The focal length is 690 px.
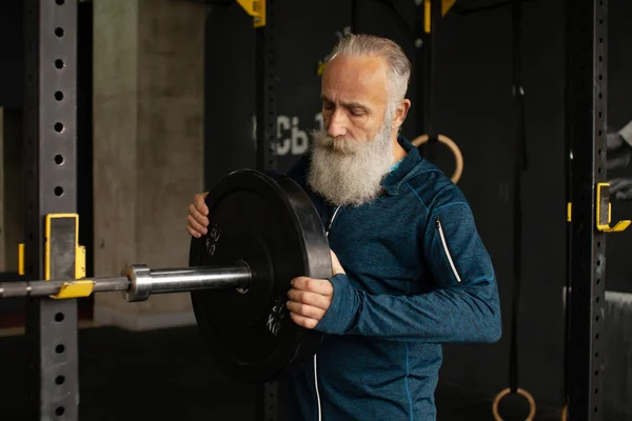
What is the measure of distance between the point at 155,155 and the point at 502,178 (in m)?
3.08

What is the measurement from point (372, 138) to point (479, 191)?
267 centimetres

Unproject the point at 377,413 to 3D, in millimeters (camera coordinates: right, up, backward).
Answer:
(124, -409, -1395)

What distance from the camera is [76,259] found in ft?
3.89

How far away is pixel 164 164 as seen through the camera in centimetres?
585

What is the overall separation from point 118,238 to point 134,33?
1.73 m

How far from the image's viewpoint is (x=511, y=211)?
3.86m

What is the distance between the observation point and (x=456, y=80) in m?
4.11

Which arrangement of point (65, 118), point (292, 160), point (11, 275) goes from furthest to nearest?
point (11, 275)
point (292, 160)
point (65, 118)

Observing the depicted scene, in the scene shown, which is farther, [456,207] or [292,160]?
[292,160]

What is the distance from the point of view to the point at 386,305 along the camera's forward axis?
4.12 ft

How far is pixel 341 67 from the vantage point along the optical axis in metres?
1.42

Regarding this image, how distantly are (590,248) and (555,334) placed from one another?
1946mm

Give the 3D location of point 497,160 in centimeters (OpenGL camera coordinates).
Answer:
(103, 28, -391)

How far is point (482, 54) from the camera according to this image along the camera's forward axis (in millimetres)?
3977

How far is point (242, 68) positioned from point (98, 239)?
199 centimetres

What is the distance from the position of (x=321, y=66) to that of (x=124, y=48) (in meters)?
3.67

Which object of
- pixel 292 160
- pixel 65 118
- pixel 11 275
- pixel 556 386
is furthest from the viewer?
pixel 11 275

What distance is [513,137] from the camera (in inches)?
151

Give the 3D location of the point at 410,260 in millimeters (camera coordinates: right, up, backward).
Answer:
(194, -103, -1419)

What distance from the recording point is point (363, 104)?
1.42 m

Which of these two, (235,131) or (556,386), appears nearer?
(556,386)

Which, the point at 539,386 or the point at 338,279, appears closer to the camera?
the point at 338,279
